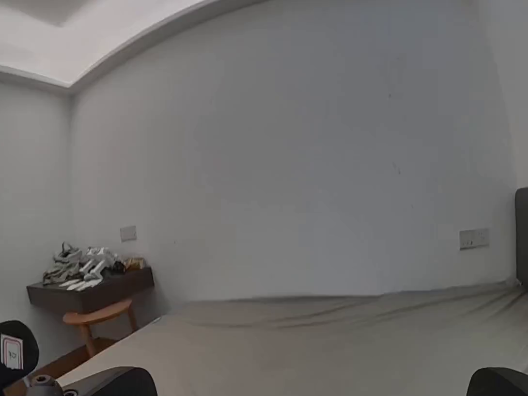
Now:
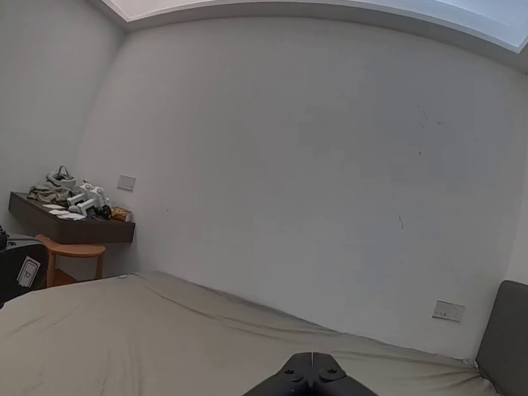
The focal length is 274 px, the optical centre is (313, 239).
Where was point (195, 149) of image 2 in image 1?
[178, 175]
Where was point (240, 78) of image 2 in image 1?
[193, 93]
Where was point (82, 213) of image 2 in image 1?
[98, 278]
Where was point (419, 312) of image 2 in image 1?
[447, 250]
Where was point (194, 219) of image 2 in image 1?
[203, 240]
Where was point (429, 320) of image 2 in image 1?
[459, 253]
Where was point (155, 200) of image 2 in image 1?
[160, 237]
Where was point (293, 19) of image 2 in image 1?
[220, 19]
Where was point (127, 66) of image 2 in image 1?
[85, 127]
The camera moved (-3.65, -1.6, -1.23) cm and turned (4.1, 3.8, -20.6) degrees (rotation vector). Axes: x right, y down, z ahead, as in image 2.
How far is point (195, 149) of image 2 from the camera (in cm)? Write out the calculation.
In image 1: (178, 175)
Lens distortion: too large to triangulate
Depth ≈ 154.4 cm
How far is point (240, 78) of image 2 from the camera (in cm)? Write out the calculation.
In image 1: (193, 93)
Lens distortion: too large to triangulate
Depth ≈ 150.4 cm
